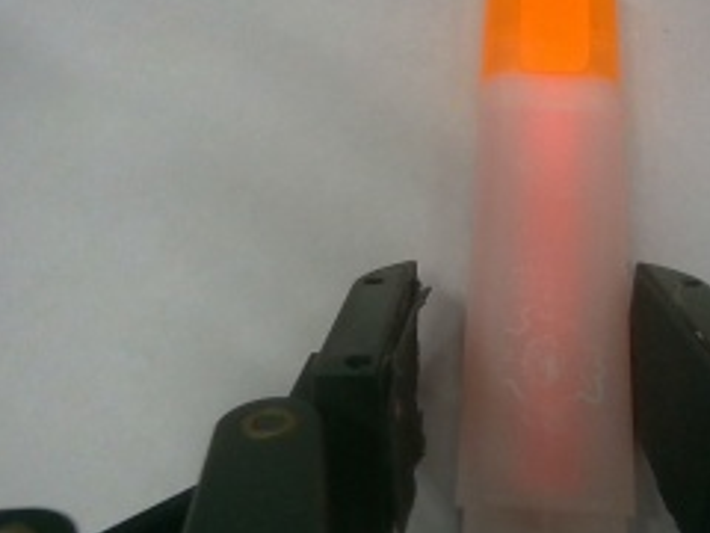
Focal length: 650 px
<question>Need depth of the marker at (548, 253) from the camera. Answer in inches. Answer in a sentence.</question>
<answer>Along the camera's viewing axis, the marker at (548, 253) is 3.9 inches out.</answer>
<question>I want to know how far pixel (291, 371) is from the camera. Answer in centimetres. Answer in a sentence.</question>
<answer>In camera coordinates, pixel (291, 371) has a depth of 11.3 centimetres.</answer>
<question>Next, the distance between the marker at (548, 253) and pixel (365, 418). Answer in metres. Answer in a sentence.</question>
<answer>A straight line from the marker at (548, 253) to pixel (365, 418) would be 0.045 metres long.</answer>
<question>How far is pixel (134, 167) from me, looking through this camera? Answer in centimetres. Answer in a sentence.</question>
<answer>Pixel (134, 167) is at a depth of 13.4 centimetres.</answer>
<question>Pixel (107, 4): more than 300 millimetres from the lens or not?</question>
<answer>no</answer>
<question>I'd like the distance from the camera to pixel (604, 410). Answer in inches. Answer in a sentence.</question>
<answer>The range from the camera to pixel (604, 410) is 3.5 inches.</answer>
